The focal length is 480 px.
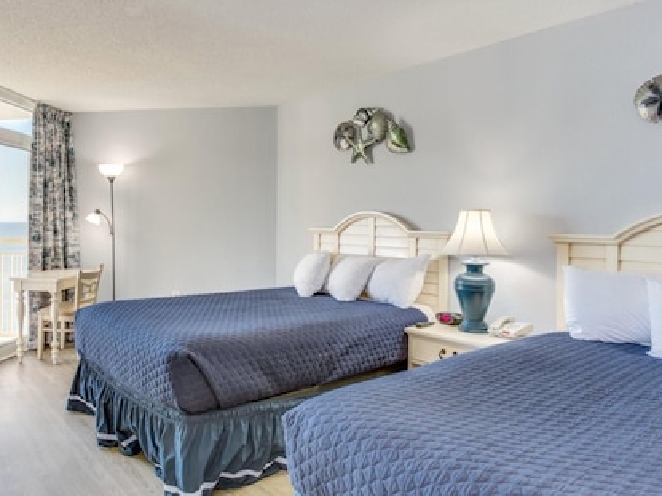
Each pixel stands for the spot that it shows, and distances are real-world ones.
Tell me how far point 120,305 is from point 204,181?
7.18 ft

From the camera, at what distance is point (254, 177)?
492 cm

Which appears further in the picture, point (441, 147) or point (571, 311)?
point (441, 147)

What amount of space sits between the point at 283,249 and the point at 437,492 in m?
3.82

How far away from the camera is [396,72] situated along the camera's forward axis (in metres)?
3.84

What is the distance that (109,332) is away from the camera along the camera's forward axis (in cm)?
262

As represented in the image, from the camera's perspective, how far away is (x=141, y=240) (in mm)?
5007

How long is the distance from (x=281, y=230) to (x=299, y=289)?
1.31 m

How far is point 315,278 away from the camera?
3.68 metres

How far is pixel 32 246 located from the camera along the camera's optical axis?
4.47 metres

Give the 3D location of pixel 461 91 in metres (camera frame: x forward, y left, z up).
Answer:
(3.44, -0.90, 1.10)

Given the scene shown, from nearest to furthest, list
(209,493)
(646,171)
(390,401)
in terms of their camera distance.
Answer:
(390,401), (209,493), (646,171)

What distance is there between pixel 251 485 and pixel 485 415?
1.44 metres

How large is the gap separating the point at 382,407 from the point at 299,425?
0.28 m

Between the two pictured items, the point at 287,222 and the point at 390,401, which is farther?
the point at 287,222

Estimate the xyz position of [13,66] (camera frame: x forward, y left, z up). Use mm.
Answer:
(3307, 2380, 1362)

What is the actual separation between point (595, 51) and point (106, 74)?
336cm

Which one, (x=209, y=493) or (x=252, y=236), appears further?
(x=252, y=236)

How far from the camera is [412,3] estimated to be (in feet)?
8.47

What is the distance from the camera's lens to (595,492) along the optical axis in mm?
1097

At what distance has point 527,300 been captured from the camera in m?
3.19

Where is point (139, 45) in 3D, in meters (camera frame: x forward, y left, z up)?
(3.01, 1.27, 1.34)

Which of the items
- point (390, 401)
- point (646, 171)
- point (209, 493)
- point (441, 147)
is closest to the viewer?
point (390, 401)
